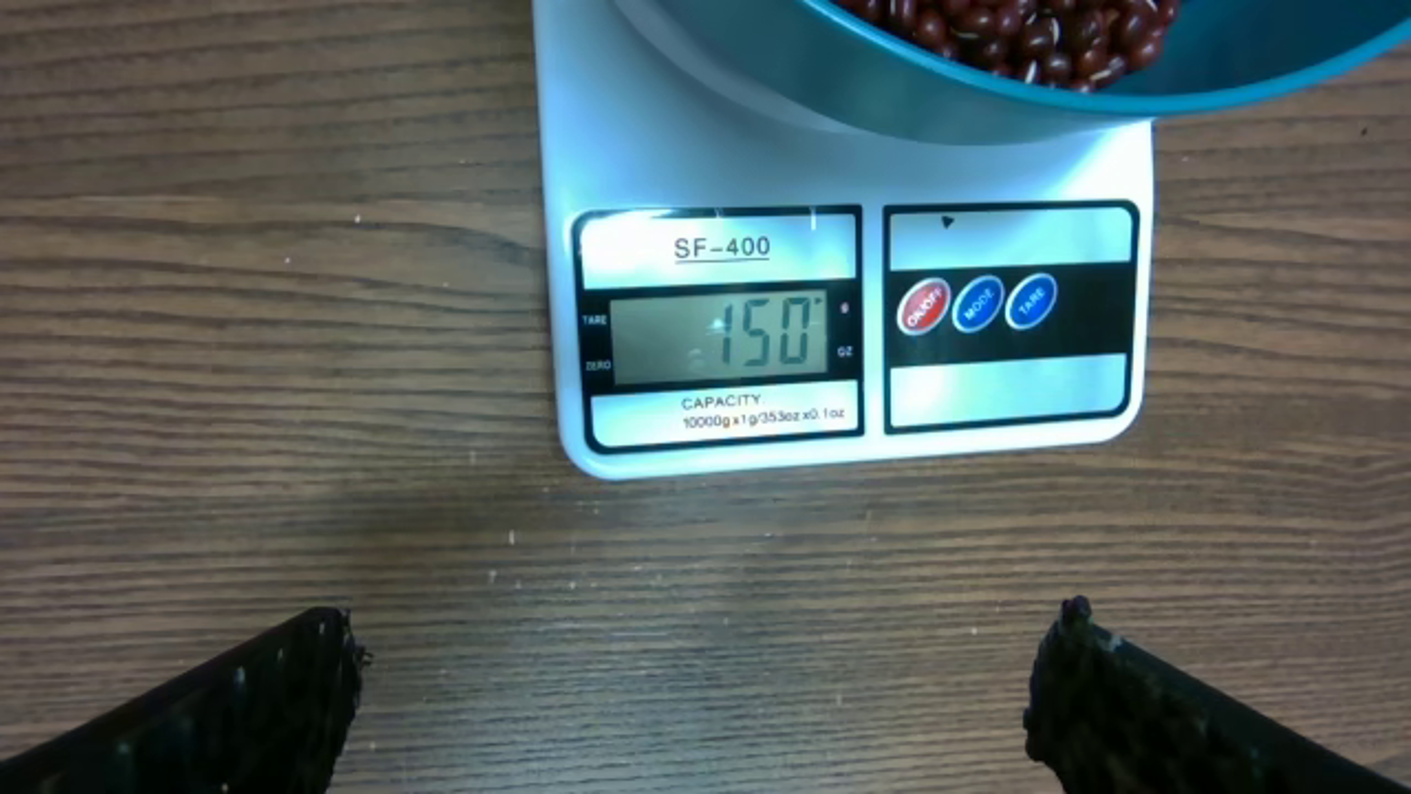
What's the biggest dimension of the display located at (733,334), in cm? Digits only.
5.1
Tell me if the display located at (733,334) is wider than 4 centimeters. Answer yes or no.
no
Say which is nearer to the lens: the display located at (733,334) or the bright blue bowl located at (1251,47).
bright blue bowl
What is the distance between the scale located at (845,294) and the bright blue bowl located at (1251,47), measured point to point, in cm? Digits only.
8.7
